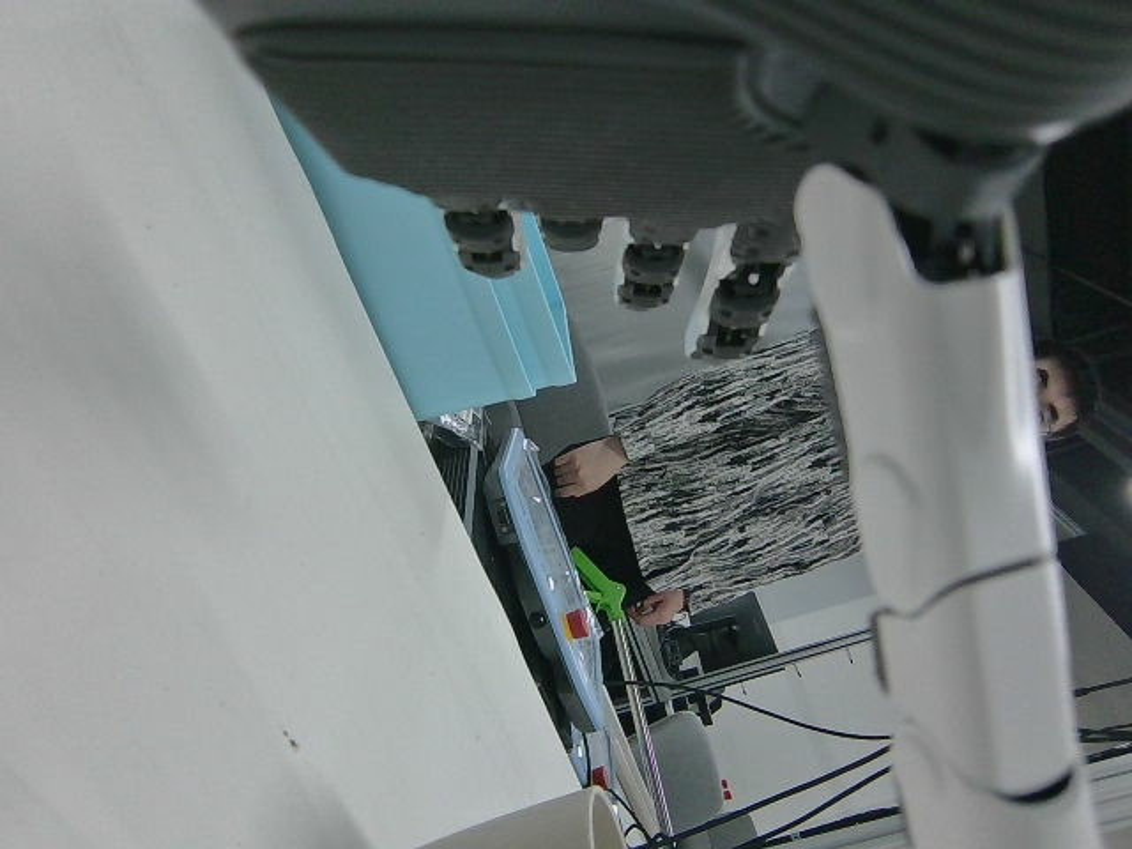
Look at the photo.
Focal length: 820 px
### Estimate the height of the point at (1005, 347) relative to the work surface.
Measured up from the work surface, the point at (1005, 347) is at 203 millimeters.

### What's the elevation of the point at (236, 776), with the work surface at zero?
Measured up from the work surface, the point at (236, 776) is at 0 millimeters.

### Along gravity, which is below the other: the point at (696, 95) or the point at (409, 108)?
The one that's lower is the point at (409, 108).

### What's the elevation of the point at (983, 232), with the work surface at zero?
The point at (983, 232) is 202 millimeters above the work surface.

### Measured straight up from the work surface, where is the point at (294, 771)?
Measured up from the work surface, the point at (294, 771) is at 0 millimeters.

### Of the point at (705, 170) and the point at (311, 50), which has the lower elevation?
Of the point at (705, 170) and the point at (311, 50), the point at (311, 50) is lower.

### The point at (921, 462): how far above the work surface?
Measured up from the work surface, the point at (921, 462) is at 194 millimeters.

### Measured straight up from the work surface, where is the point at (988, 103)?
The point at (988, 103) is 200 millimeters above the work surface.

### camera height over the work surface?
The camera is 168 millimeters above the work surface.

